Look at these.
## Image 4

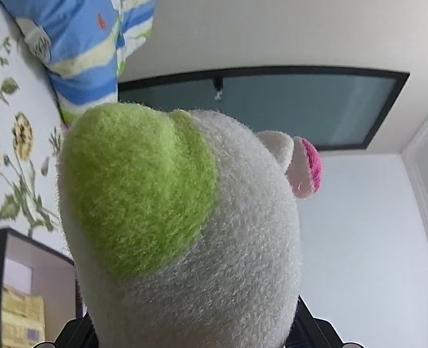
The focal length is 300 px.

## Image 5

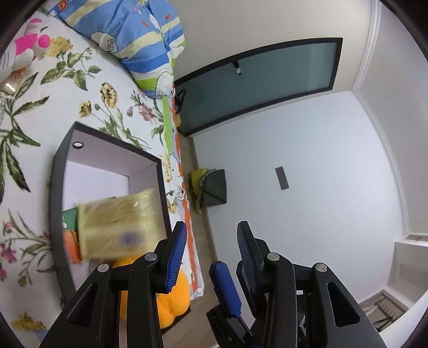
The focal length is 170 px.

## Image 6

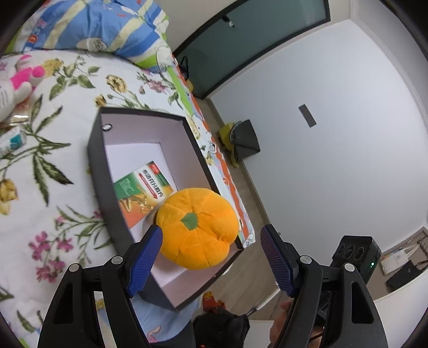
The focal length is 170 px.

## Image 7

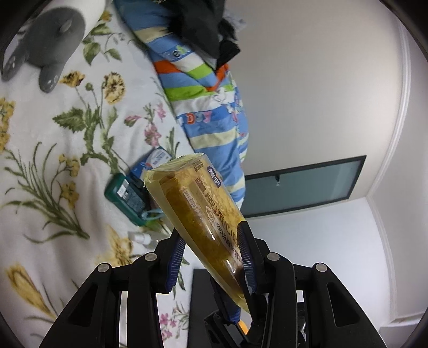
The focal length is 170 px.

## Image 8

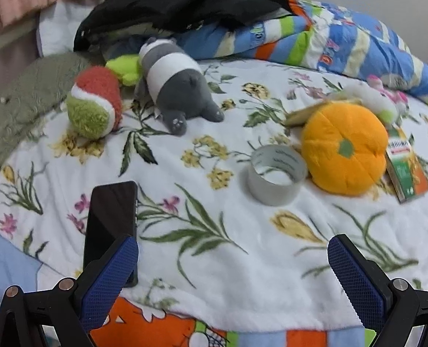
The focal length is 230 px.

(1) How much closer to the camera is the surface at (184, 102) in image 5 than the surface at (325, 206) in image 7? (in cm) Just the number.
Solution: 50
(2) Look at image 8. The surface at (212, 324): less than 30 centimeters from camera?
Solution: Yes.
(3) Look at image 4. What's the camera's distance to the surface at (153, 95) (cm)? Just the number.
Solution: 162
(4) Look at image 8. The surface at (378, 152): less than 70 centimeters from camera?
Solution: Yes.
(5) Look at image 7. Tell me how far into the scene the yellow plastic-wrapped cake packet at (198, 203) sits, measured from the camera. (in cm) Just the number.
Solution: 10
